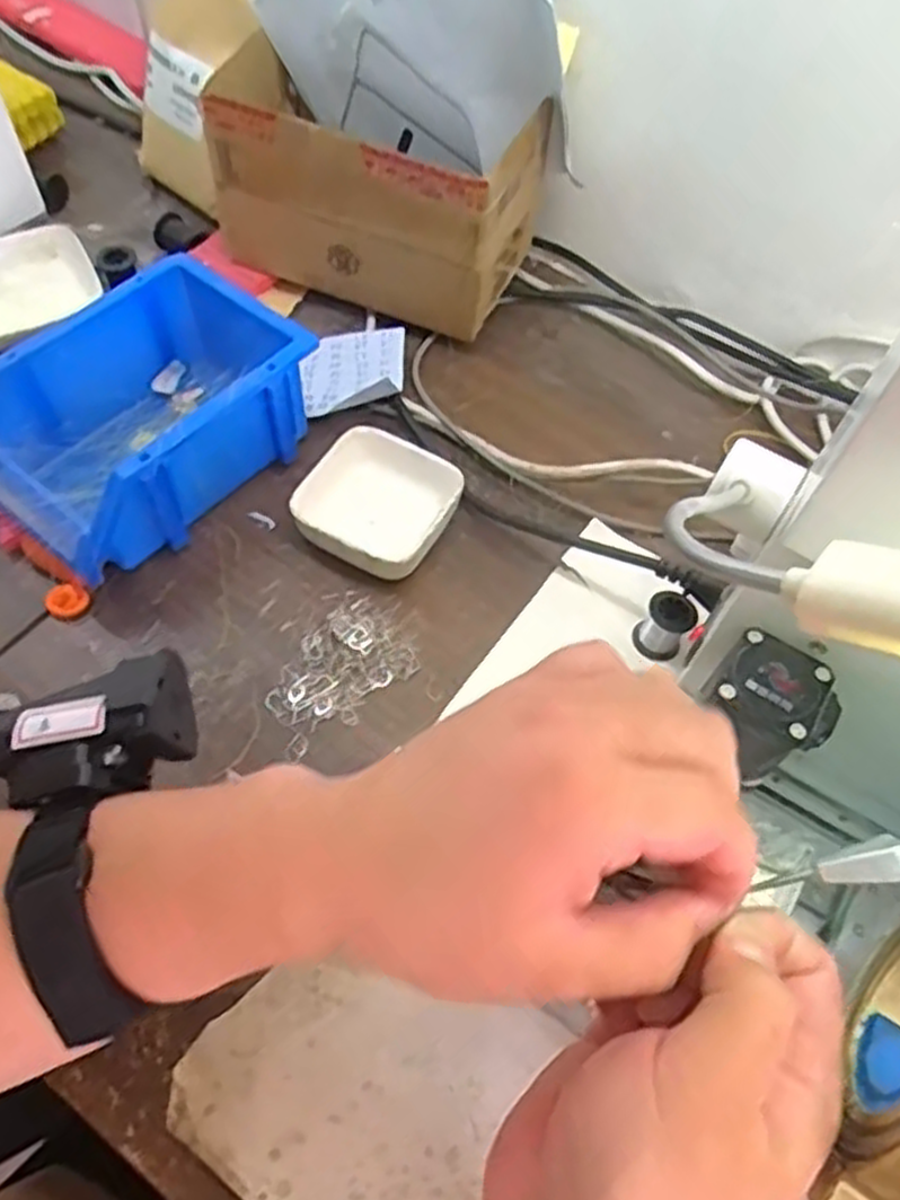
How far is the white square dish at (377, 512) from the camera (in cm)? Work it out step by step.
Opposite edges: (312, 470), (441, 534)
Actual size ≈ 8.6 cm
Apparent size = sqrt((441 - 312)^2 + (534 - 470)^2) = 144 px
Focal length ≈ 850 px
Depth = focal length * actual size / apparent size = 850 * 8.6 / 144 = 50.8 cm
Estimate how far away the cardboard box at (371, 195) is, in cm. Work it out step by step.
Opposite edges: (202, 115), (541, 199)
Actual size ≈ 24.1 cm
Apparent size = sqrt((541 - 202)^2 + (199 - 115)^2) = 349 px
Depth = focal length * actual size / apparent size = 850 * 24.1 / 349 = 58.7 cm
